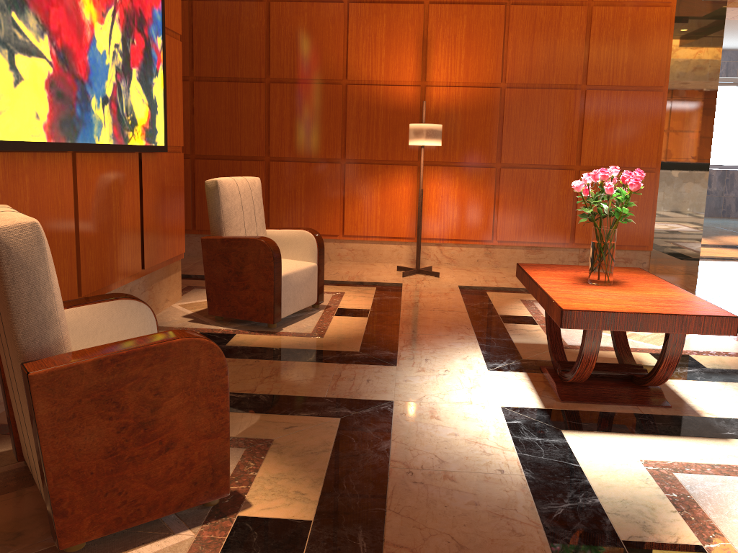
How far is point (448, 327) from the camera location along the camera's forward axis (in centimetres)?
434

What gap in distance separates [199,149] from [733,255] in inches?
261

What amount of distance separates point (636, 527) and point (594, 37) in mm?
5382

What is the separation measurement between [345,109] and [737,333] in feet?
15.4

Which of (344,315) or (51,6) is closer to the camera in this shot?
(51,6)

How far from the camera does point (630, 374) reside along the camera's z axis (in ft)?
10.6

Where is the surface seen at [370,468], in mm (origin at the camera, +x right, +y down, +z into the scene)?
(7, 810, 2378)

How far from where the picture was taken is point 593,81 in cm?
636

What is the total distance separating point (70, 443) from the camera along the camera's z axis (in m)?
1.75

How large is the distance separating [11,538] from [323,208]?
504 centimetres

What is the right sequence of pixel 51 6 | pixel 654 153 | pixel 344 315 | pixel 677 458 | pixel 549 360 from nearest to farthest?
pixel 677 458 → pixel 51 6 → pixel 549 360 → pixel 344 315 → pixel 654 153

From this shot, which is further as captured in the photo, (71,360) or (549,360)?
(549,360)

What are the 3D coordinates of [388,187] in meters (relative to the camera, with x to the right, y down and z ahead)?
(0.20, -0.66, 6.66)

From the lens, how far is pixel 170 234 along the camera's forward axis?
15.0ft

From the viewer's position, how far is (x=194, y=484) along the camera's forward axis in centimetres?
199

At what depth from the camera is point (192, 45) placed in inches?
259

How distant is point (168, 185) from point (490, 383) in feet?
8.62

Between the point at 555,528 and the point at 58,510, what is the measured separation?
4.85 ft

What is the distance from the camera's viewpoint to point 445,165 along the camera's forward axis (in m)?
6.61

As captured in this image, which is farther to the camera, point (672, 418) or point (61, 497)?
point (672, 418)

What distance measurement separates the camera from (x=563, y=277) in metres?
3.40

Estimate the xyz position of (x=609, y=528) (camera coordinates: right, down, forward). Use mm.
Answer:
(765, 885, 2031)

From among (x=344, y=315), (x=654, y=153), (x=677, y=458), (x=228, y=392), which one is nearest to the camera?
(x=228, y=392)
